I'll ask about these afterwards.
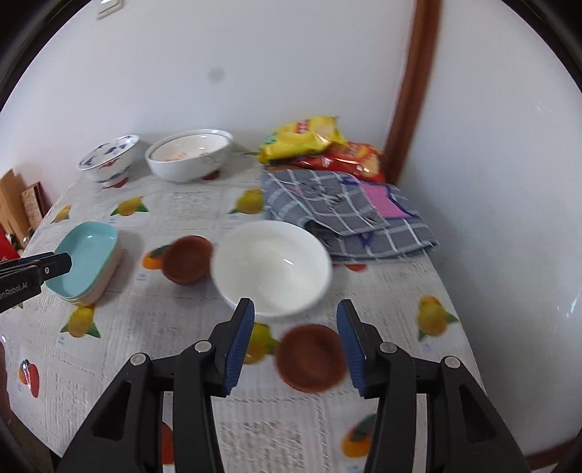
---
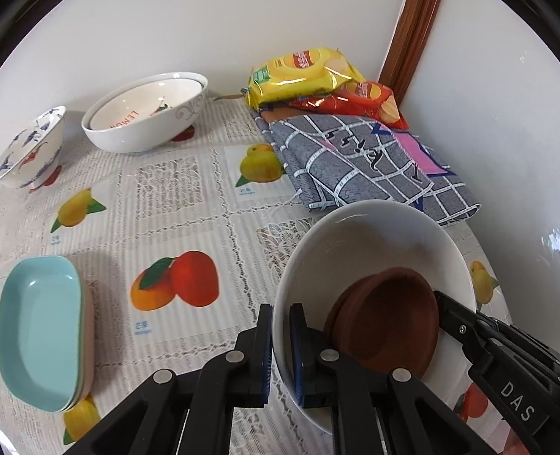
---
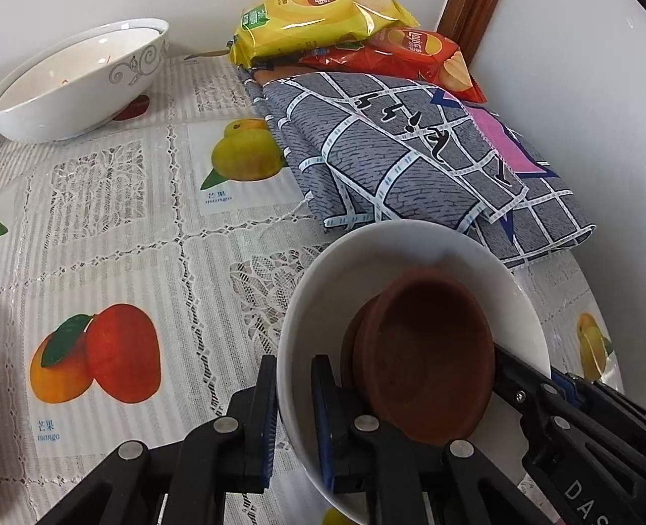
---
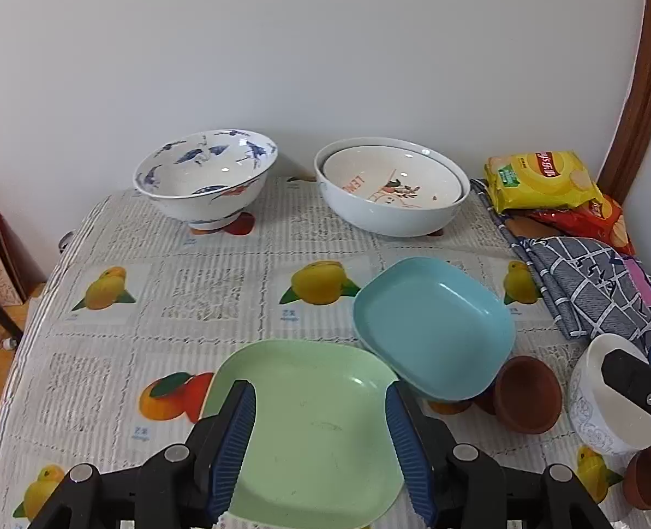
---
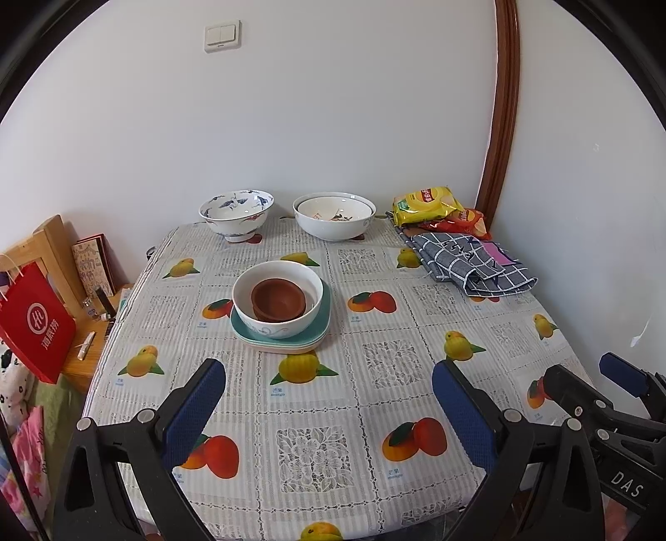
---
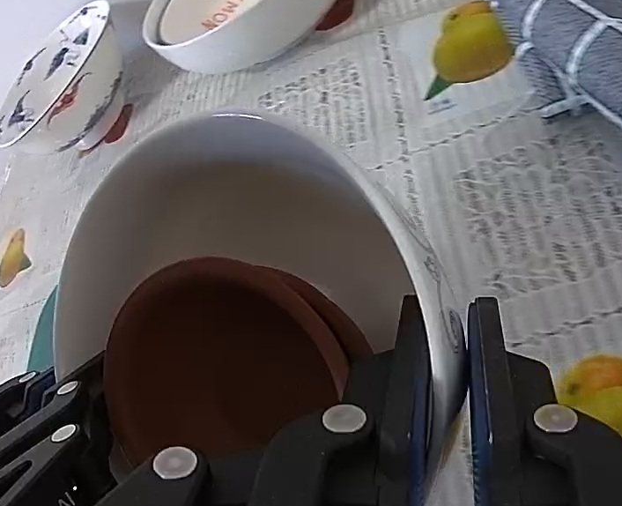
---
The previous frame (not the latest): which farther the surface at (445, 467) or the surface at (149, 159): The surface at (149, 159).
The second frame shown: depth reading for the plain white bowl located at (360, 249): 12.7cm.
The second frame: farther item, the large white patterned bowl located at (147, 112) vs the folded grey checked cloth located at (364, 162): The large white patterned bowl.
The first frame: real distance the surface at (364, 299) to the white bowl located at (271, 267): 12.6cm.
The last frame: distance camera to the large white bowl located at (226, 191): 15.7cm.
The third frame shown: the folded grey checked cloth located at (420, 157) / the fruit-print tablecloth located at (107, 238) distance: 18.3cm.
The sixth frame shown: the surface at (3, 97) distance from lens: 62.9cm.
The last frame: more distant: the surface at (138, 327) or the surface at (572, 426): The surface at (138, 327).
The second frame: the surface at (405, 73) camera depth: 41.6cm.
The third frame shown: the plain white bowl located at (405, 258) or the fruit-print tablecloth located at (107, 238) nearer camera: The plain white bowl.
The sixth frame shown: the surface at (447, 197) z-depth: 27.2cm.
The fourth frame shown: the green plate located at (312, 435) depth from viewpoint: 22.5cm.
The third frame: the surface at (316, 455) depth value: 7.8cm.
